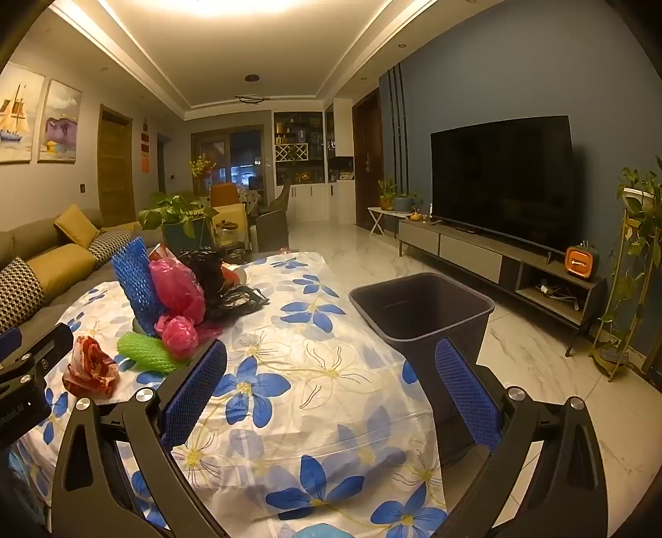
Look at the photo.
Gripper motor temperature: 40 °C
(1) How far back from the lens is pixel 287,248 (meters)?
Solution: Looks like 2.42 m.
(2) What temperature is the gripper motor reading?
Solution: The gripper motor is reading 40 °C.
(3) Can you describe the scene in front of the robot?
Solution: It is a living room with a sofa and cushions on the left and a large television against a dark wall on the right. In front is a surface covered with a flowered cloth, holding crumpled plastic bags and wrapping, with a dark bin beside it. Plants and a dining area can be seen further back.
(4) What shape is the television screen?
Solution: A wide rectangle.
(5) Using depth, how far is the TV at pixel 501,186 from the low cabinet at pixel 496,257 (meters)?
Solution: Around 0.52 m.
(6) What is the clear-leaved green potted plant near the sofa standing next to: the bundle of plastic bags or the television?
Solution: The potted plant is next to the bundle of plastic bags.
